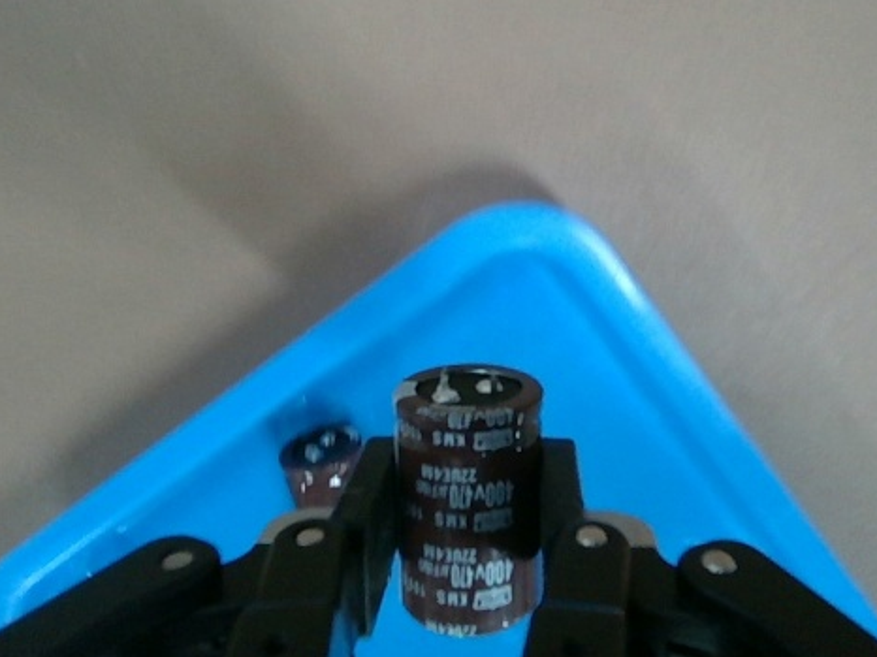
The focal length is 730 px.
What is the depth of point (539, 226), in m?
0.227
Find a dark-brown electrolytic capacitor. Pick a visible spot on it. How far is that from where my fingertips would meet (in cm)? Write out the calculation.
Where the fingertips would meet: at (468, 505), depth: about 16.4 cm
Dark-brown electrolytic capacitor: at (465, 486), depth: about 13.8 cm
Ahead = object depth - fingertip depth = 13.8 - 16.4 = -2.6 cm
Right of the fingertips: about 0.1 cm
Down from the fingertips: about -1.3 cm
Total distance = sqrt(ahead^2 + right^2 + down^2) = sqrt((-2.6)^2 + 0.1^2 + (-1.3)^2) = 2.9 cm
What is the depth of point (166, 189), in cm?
24.6
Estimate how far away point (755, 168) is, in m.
0.264
